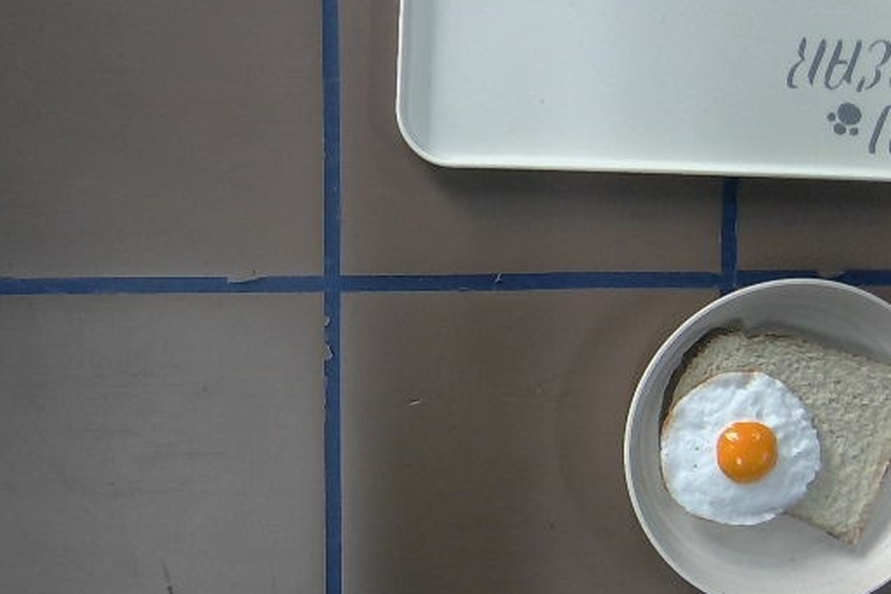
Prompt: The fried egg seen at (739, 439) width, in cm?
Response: 9.2 cm, roughly.

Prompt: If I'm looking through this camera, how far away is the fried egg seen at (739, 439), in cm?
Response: Roughly 46.7 cm.

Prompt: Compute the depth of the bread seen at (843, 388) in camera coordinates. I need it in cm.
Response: Somewhere near 47.8 cm.

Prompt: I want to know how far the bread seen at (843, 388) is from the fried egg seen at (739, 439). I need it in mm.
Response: My estimate is 74 mm.

